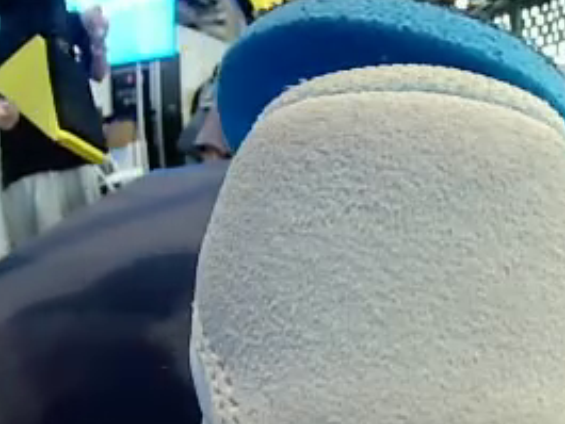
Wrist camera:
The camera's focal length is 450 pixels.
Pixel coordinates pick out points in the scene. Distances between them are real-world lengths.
Query: What's the length of the vector from the spot at pixel (116, 299) to the spot at pixel (111, 105)? A rough figure will do. Tell me briefly.
Result: Straight line: 4500 mm.
Query: If you measured straight from the spot at pixel (544, 354) to the spot at pixel (259, 348) with a ruler, what would you get? A rough figure will do. Tell me briefly.
Result: Close to 38 mm.
Query: How far from the camera would you say the spot at pixel (544, 354) is? A rough figure will do. Tell me briefly.
Result: 48 mm, roughly.
Query: Is the spot at pixel (111, 105) at a shallower depth than the spot at pixel (205, 41)?
Result: yes
